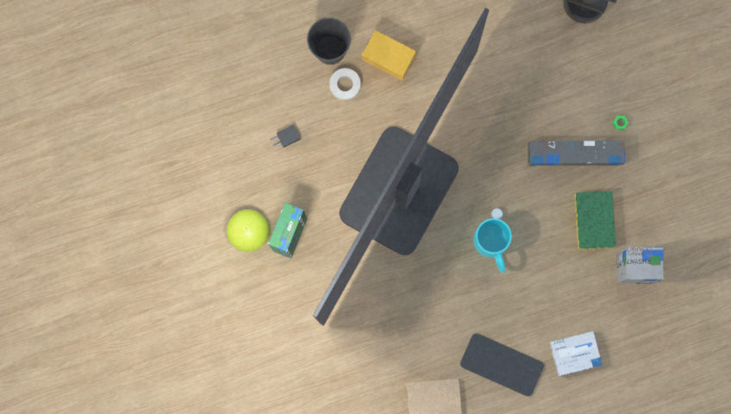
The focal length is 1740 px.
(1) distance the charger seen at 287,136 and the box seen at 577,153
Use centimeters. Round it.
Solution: ~57 cm
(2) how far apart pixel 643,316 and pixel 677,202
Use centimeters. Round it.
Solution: It comes to 24 cm.
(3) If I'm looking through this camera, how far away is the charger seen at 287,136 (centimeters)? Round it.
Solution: About 346 cm from the camera.
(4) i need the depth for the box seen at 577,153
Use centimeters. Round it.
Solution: That's 343 cm.
